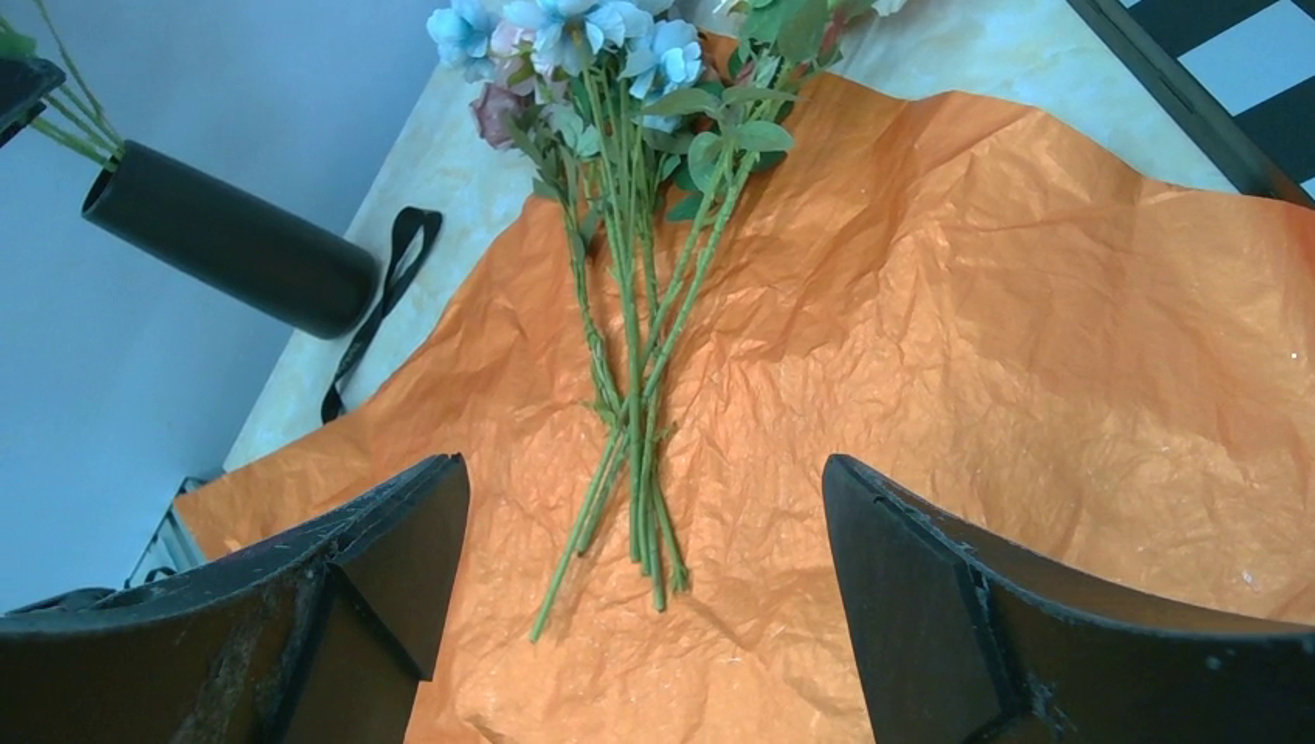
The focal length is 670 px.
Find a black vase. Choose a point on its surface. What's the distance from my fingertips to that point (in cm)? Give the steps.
Where the fingertips would meet: pixel (639, 469), depth ≈ 14.9 cm
Black vase: pixel (272, 259), depth ≈ 57.7 cm
Forward = object depth − fingertip depth = 57.7 − 14.9 = 42.8 cm
Right of the fingertips ≈ -33.0 cm
Down from the fingertips ≈ -12.2 cm
Straight-line distance = √(forward² + right² + down²) = √(42.8² + (-33.0)² + (-12.2)²) = 55.4 cm
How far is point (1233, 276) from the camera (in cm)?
24.7
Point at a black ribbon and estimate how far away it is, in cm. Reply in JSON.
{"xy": [417, 220], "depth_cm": 62.4}
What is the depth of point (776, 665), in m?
0.301
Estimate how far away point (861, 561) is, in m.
0.123
